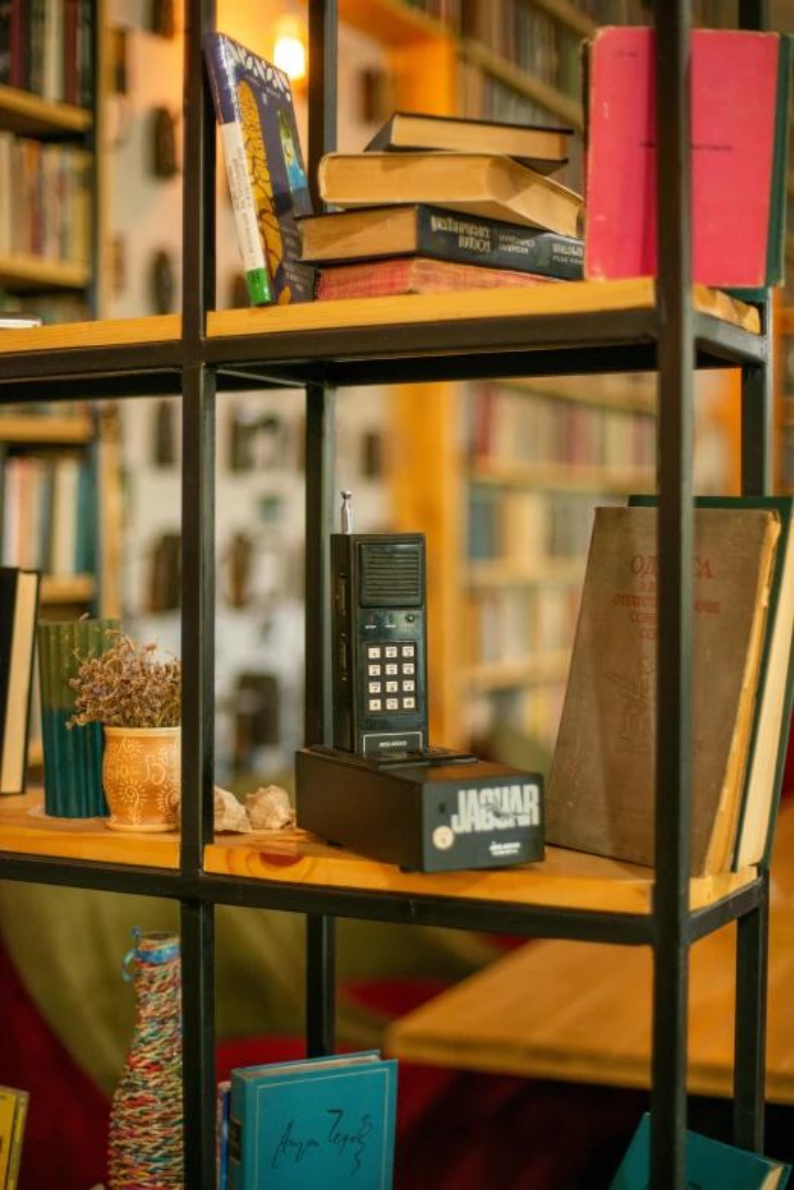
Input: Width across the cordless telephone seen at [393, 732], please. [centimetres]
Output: 19.7 cm
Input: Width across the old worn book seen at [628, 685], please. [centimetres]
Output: 14.7 cm
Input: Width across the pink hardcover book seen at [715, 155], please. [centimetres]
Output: 14.4 cm
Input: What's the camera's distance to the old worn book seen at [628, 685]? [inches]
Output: 65.3 in
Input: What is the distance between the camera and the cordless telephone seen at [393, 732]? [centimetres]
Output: 170.2 cm
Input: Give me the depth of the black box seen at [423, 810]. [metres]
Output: 1.569 m
